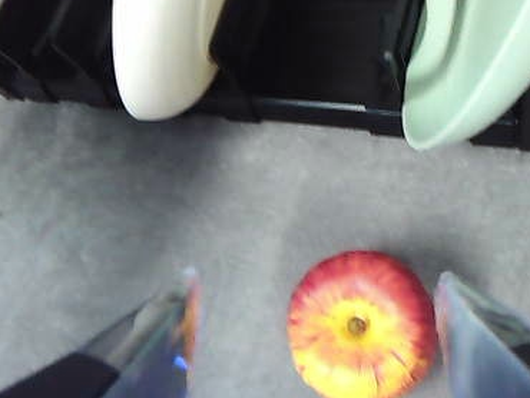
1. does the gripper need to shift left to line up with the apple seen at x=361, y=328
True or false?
false
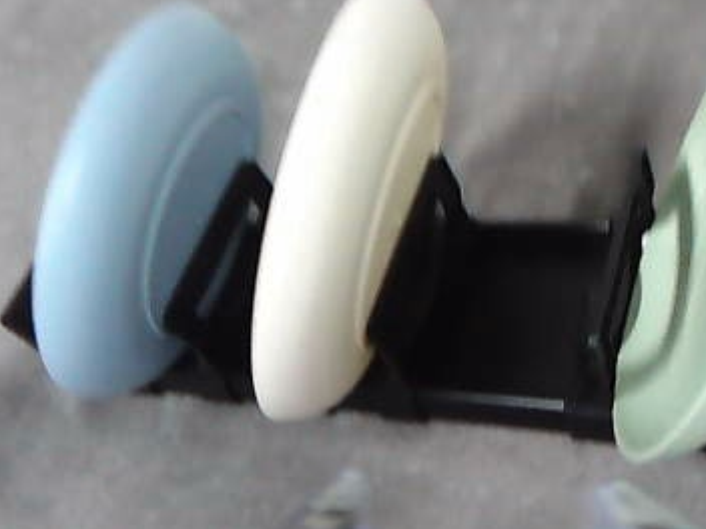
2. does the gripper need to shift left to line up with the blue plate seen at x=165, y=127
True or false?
true
